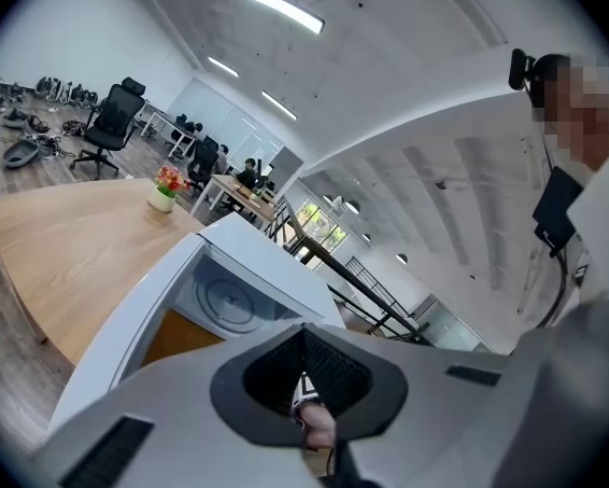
Query: The spot at pixel x=285, y=303 or the spot at pixel x=381, y=177: which one is farther away from the camera?
Result: The spot at pixel x=381, y=177
Query: If you stretched a string from the spot at pixel x=203, y=217 straight to the spot at pixel x=410, y=173, how long would it be?
Result: 4.30m
Query: Depth order question: does the spot at pixel x=203, y=217 come after the spot at pixel x=410, y=173 going away from the camera?
Result: Nope
Query: What is the distance between the camera and the spot at pixel x=380, y=121?
Result: 2.54m
